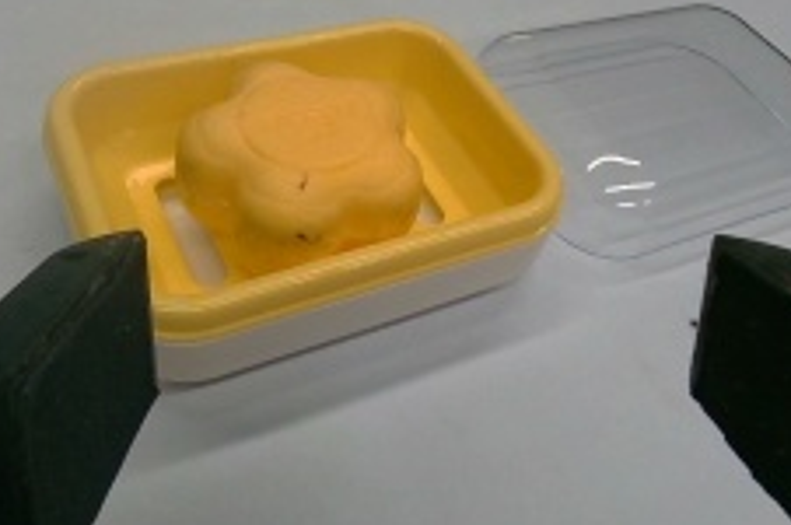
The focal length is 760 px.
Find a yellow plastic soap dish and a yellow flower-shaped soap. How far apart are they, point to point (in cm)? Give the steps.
Yellow plastic soap dish: at (232, 320), depth ≈ 17.2 cm
Yellow flower-shaped soap: at (295, 162), depth ≈ 18.7 cm
Difference across the image ≈ 3.9 cm
Depth difference = 18.7 - 17.2 = 1.5 cm
Distance = √(difference across the image² + depth difference²) = √(3.9² + 1.5²) = 4.2 cm
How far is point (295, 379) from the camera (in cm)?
20.0
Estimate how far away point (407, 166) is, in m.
0.196
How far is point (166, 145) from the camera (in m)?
0.230
